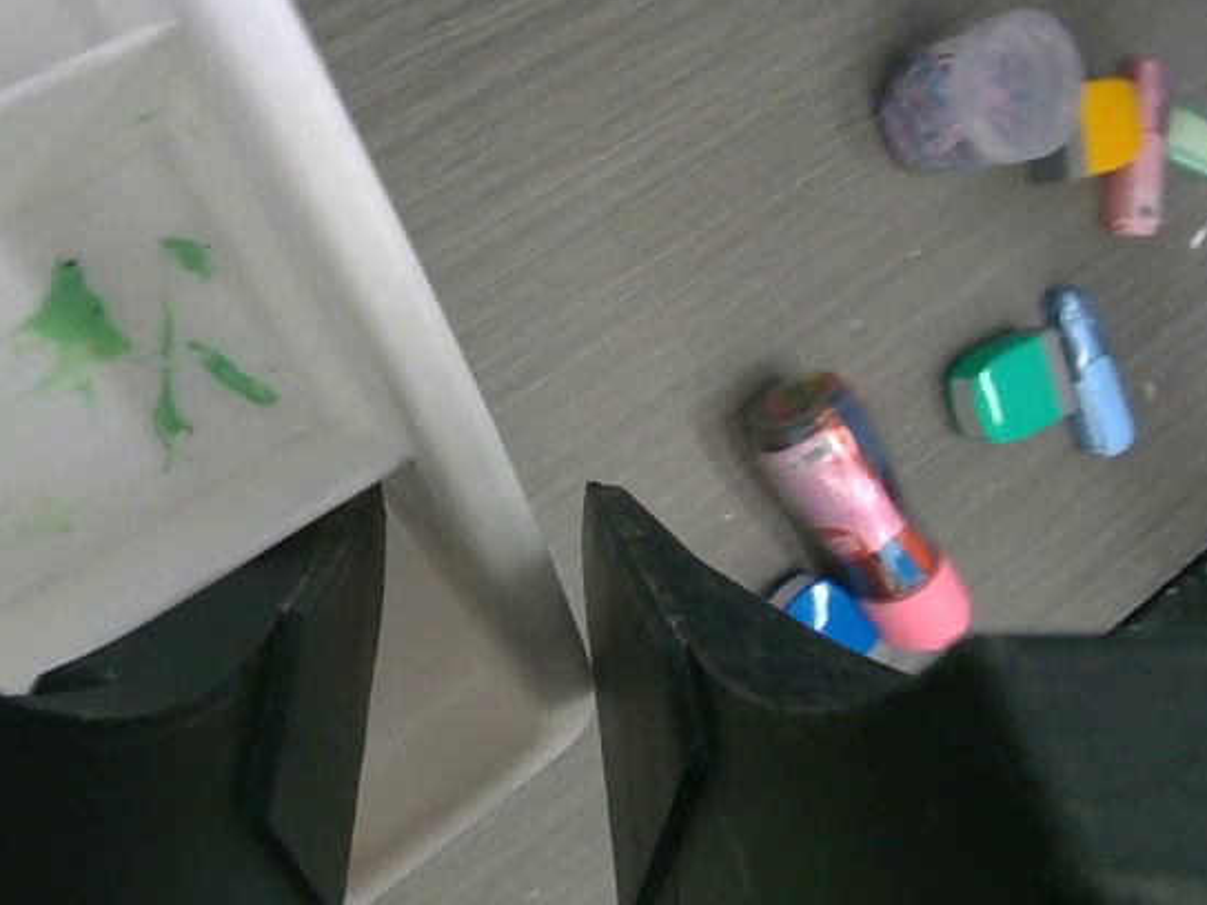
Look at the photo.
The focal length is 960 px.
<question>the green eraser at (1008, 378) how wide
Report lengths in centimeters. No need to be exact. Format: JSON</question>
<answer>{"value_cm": 6}</answer>
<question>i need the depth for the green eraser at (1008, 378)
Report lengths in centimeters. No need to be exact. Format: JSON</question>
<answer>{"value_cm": 43}</answer>
